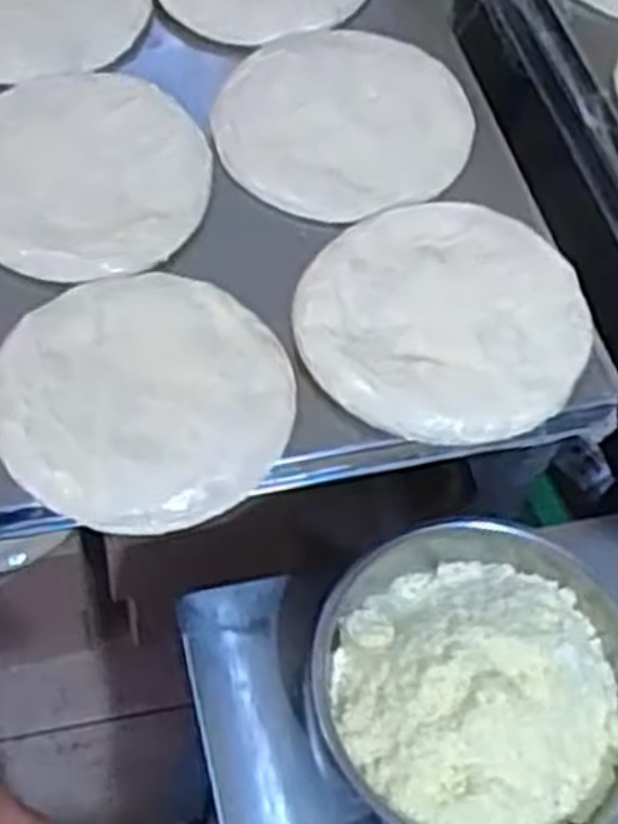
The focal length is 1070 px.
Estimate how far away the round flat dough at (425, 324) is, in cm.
79.7
